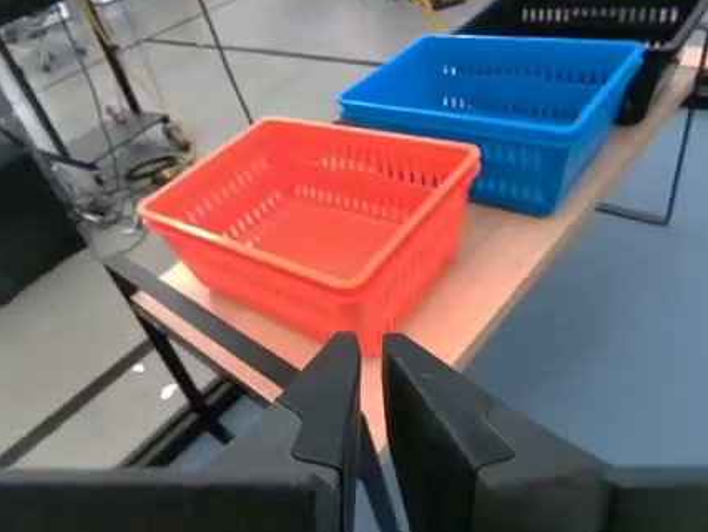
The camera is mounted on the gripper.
Input: How far must the end effector move forward until its tips are level with the red basket located at (x=309, y=221)?
Output: 24.7 centimetres.
Input: how far do I still have to push forward to be even with the blue basket located at (x=517, y=97)
Output: 28.7 centimetres.
Input: How far apart sideways are the gripper tips and the red basket located at (x=309, y=221), and in what direction?
Output: 1.8 centimetres to the left.
Input: How far must I push the gripper forward so the fingertips line up with the black basket located at (x=650, y=15)?
Output: 33.3 centimetres.
Input: How far to the left or right of where the gripper is pointing is the blue basket located at (x=517, y=97)?
Output: 12.4 centimetres to the right.
Input: How far is the black basket located at (x=650, y=15) displaced sideways from the gripper fingers?
Output: 23.1 centimetres to the right.
